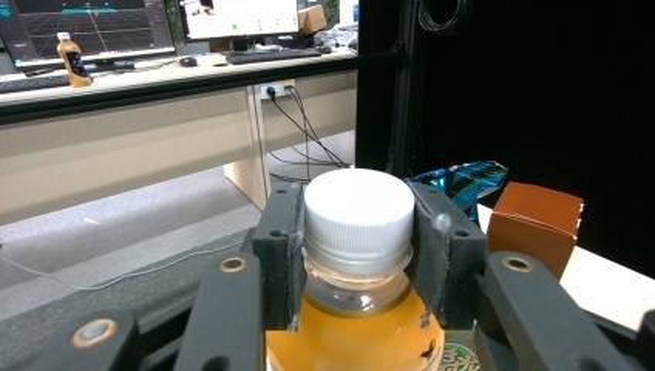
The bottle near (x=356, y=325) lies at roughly 81 millimetres from the camera.
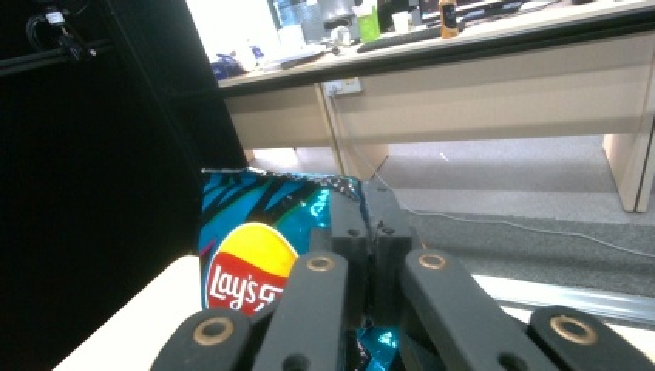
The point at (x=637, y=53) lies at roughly 995 millimetres from the camera.
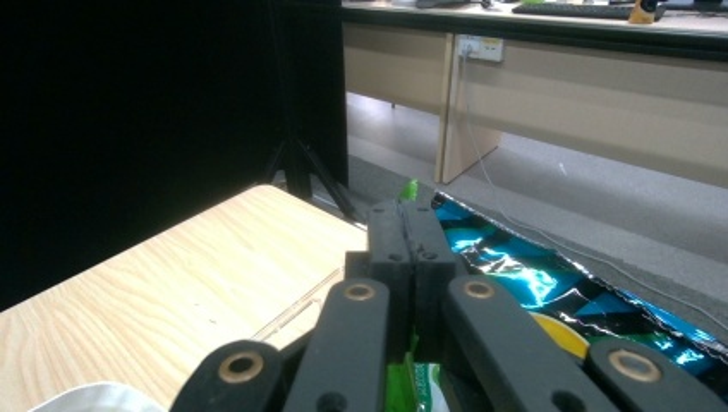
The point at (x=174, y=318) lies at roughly 372 millimetres from the camera.
